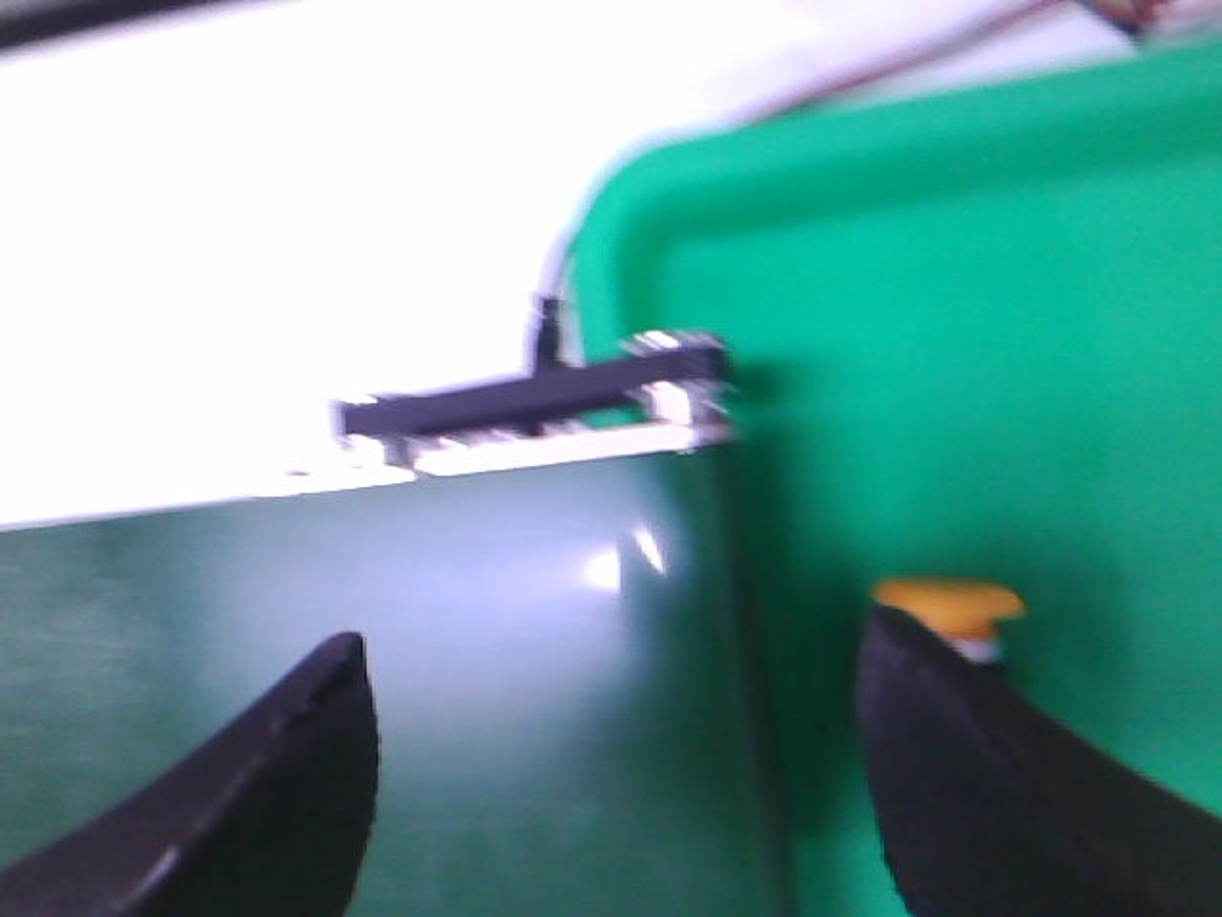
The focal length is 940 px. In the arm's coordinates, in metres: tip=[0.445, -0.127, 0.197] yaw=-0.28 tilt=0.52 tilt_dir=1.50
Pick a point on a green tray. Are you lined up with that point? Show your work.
Green tray: at (961, 287)
Where the gripper would land: (681, 636)
Offset right in the image: about 0.083 m
Offset up in the image: about 0.097 m
Image right, in the arm's axes = (cos(yaw), sin(yaw)) = (cos(-0.28), sin(-0.28)) = (0.961, -0.276)
Image up, in the arm's axes = (-sin(yaw), cos(yaw)) = (0.276, 0.961)
Move = offset right * image right + offset up * image up = 0.083 * (0.961, -0.276) + 0.097 * (0.276, 0.961) = (0.107, 0.070) m
New position = tip + move = (0.445, -0.127) + (0.107, 0.070) = (0.552, -0.057) m
Distance to move = sqrt(0.107^2 + 0.070^2) = 0.128 m
Lined up (within 0.02 m)? 0.128 >= 0.02, so no
